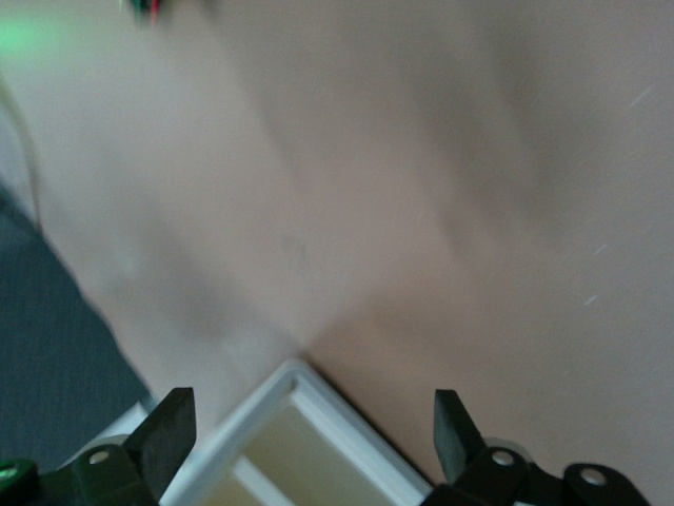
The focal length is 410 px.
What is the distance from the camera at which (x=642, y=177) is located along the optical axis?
0.14 meters

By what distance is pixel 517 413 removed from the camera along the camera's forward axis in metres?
0.24

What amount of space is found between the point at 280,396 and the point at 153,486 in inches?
8.00

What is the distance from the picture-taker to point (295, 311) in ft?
1.03

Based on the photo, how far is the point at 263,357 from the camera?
384 millimetres

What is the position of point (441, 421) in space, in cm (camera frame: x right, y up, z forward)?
(3.5, -5.6, 13.9)

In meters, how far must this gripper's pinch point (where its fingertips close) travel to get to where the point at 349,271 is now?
0.11

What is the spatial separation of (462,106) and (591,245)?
0.08 metres

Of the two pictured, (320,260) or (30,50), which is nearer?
(320,260)

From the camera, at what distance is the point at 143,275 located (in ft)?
1.47

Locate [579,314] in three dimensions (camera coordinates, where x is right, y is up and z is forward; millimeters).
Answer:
(109, -26, 185)

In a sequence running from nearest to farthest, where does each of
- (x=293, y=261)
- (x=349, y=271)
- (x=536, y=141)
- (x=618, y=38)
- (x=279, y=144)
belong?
(x=618, y=38) < (x=536, y=141) < (x=279, y=144) < (x=349, y=271) < (x=293, y=261)

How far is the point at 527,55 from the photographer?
0.15 meters

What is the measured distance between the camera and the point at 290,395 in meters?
0.32

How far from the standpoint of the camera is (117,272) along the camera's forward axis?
1.618 feet

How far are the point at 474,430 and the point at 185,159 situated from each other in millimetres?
263

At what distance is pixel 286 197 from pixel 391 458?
0.22 metres

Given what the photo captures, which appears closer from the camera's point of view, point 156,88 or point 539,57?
point 539,57

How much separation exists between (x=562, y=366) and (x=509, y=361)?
2.7 cm

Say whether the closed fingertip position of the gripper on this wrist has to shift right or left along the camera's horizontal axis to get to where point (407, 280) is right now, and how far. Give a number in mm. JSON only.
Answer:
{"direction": "right", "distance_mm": 49}

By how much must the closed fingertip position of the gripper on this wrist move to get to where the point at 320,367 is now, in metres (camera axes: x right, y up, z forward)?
(-0.006, -0.028, 0.172)

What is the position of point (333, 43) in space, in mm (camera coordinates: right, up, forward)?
(-3, 98, 186)

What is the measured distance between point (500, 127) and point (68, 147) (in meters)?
0.41

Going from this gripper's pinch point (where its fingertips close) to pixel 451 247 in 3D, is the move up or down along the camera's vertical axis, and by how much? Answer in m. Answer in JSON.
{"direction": "up", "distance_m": 0.067}

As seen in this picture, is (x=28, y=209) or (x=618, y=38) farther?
(x=28, y=209)

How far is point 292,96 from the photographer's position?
21.4 centimetres

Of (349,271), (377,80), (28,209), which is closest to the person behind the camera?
(377,80)
